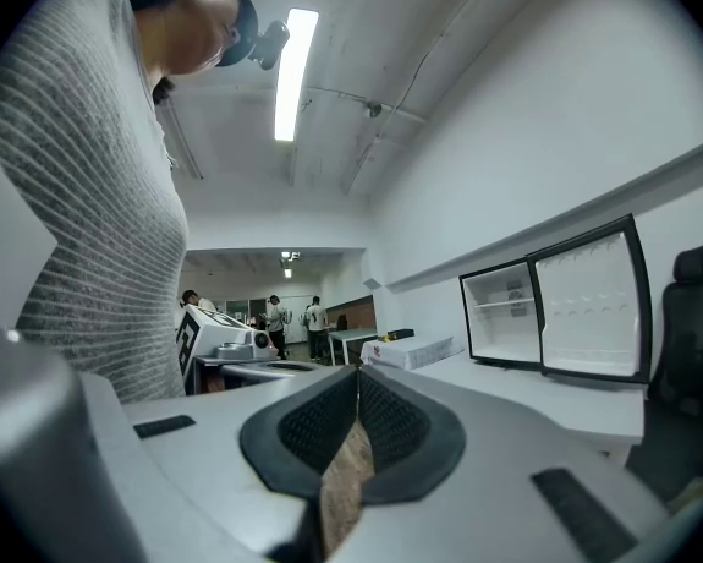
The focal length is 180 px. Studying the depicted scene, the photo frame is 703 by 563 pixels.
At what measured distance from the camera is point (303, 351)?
4.97 metres

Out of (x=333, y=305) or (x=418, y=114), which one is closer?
(x=418, y=114)

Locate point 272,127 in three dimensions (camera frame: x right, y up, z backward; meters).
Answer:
(-1.018, 1.929, -1.832)

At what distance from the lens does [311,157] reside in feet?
7.79

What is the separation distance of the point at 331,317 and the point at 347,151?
13.890ft

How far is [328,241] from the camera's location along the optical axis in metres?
2.79

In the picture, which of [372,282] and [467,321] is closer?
[467,321]

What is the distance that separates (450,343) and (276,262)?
5065 millimetres

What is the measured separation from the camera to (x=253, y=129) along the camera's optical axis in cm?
178.9

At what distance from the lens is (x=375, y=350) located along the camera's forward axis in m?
1.84

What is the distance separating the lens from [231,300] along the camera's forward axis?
488.0 cm

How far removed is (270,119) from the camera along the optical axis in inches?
67.32

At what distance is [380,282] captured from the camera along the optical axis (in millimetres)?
2833

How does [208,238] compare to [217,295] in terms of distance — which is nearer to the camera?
[208,238]

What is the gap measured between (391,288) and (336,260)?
8.321ft

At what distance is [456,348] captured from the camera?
1537mm

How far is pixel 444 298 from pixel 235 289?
5.41 metres

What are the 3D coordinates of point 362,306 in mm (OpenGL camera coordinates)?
(227, -521, -3800)

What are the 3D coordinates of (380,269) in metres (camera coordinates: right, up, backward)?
(0.462, 0.183, -2.879)

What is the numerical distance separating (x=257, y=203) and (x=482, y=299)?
118.40 inches

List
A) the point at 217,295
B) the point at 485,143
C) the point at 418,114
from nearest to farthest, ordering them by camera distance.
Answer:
the point at 485,143 < the point at 418,114 < the point at 217,295

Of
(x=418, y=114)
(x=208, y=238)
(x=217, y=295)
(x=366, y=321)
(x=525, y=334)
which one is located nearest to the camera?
(x=525, y=334)

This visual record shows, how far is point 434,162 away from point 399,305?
190.9 centimetres
